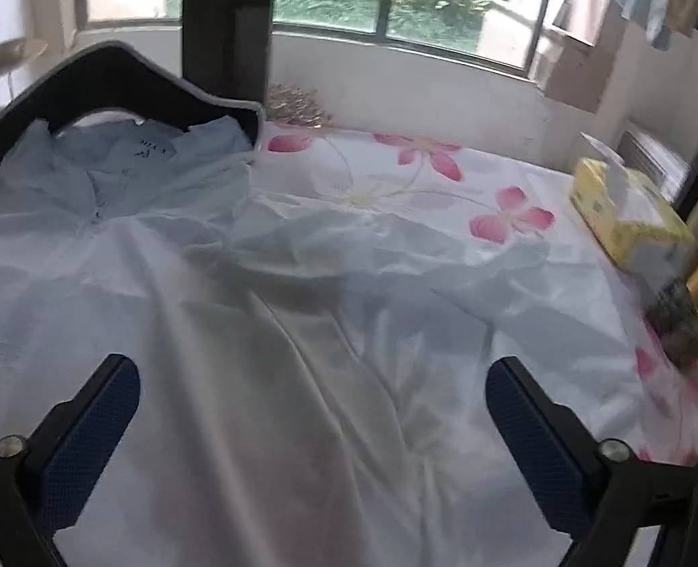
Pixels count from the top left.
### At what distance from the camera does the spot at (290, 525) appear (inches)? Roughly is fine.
6 in.

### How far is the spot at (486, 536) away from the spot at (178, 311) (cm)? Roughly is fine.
19 cm.

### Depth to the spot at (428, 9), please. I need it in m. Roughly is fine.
1.50 m.

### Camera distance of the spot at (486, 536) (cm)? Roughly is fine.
15 cm.

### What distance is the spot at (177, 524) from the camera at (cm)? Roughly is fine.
14 cm.

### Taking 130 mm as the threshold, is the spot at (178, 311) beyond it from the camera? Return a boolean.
True

